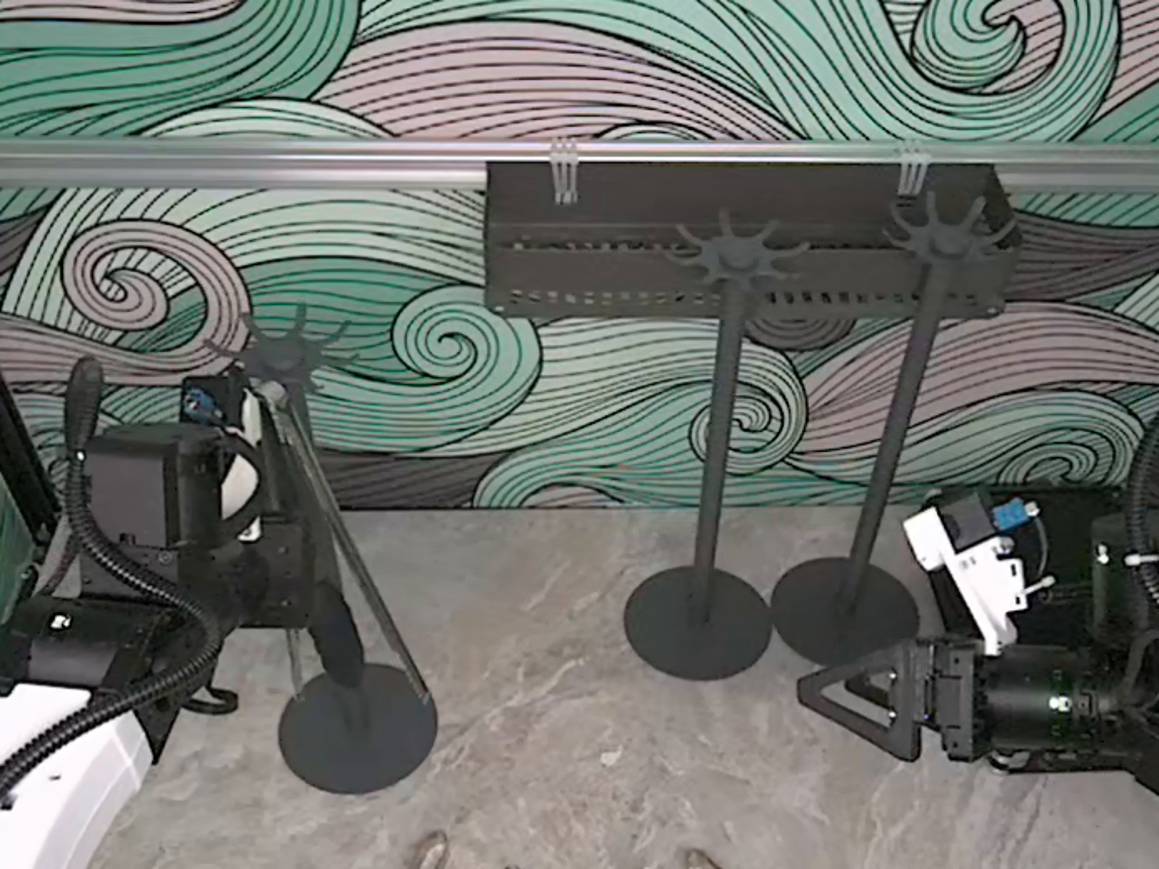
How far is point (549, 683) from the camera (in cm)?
110.8
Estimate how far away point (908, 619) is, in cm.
114.8
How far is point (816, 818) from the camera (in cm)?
101.6
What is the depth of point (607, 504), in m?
1.273
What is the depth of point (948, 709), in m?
0.737
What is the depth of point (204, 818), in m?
1.016
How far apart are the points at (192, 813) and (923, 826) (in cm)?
61.1
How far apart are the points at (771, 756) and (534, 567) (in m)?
0.305
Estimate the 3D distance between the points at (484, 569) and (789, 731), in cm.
33.9
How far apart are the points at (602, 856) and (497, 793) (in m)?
0.107
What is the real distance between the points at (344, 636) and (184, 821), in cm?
26.5
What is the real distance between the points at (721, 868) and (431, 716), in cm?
28.9
